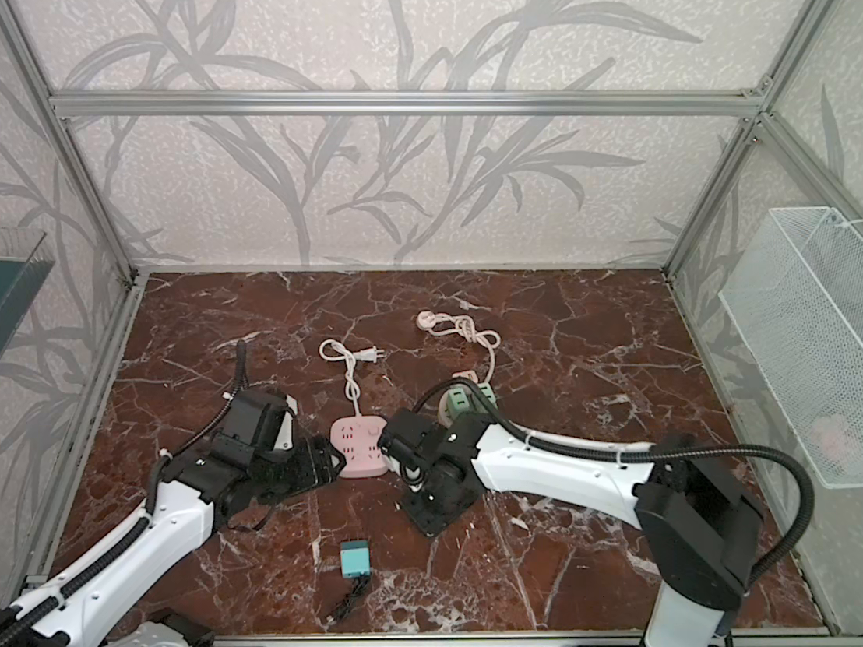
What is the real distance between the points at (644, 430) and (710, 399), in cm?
15.6
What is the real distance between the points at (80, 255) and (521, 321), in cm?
88.1
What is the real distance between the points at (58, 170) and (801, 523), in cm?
116.7
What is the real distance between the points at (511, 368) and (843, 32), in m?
0.71
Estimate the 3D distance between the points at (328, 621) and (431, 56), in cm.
87.4
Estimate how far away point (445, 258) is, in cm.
127.7
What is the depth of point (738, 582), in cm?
46.3
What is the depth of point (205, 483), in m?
0.59
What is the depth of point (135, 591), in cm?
49.7
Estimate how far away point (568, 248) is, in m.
1.25
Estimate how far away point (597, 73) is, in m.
0.96
